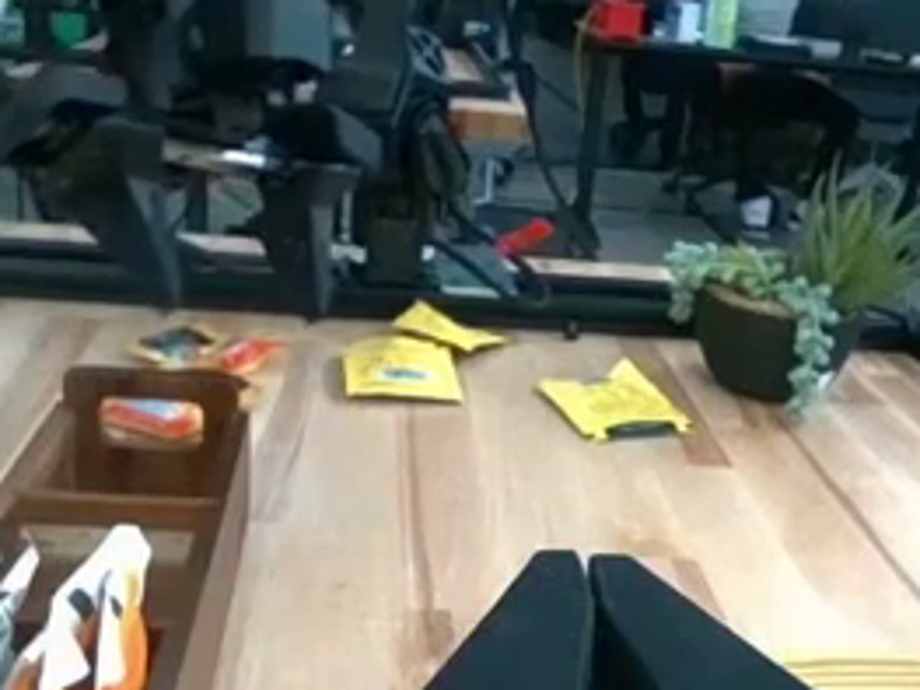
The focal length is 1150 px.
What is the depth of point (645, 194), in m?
4.575
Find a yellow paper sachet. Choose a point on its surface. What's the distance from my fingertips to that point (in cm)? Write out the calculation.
Where the fingertips would meet: pixel (608, 619), depth ≈ 10.9 cm
Yellow paper sachet: pixel (390, 362), depth ≈ 66.3 cm
Ahead = object depth − fingertip depth = 66.3 − 10.9 = 55.4 cm
Right of the fingertips ≈ -7.3 cm
Down from the fingertips ≈ -5.5 cm
Total distance = √(ahead² + right² + down²) = √(55.4² + (-7.3)² + (-5.5)²) = 56.1 cm
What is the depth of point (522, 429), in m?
0.606
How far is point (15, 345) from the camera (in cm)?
65.5
